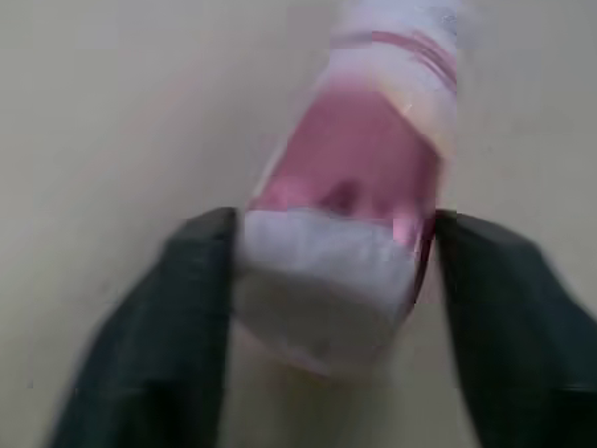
The point at (299,297) sits 3 inches from the camera.
The camera sees the white tube seen at (373,146) at a depth of 4 inches.
Along the camera's viewing axis, the point at (272,176) is 4 inches out.
